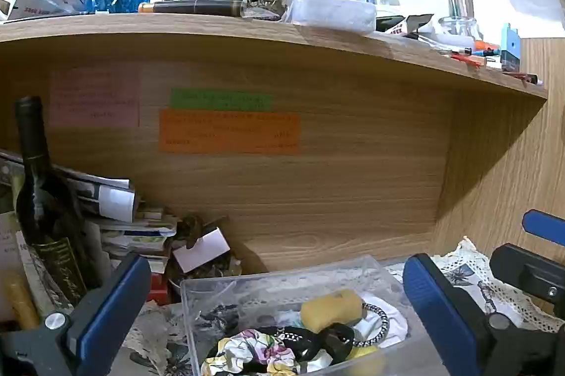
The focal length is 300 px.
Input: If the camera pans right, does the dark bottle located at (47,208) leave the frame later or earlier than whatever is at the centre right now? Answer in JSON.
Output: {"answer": "earlier"}
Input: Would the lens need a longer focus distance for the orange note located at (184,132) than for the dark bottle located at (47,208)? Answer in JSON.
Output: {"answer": "yes"}
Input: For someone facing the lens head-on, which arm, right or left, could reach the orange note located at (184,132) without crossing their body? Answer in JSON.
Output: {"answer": "right"}
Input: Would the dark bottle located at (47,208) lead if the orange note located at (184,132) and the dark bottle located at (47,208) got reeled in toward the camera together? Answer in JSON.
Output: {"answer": "yes"}
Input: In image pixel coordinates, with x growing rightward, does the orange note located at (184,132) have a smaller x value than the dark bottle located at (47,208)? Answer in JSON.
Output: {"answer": "no"}
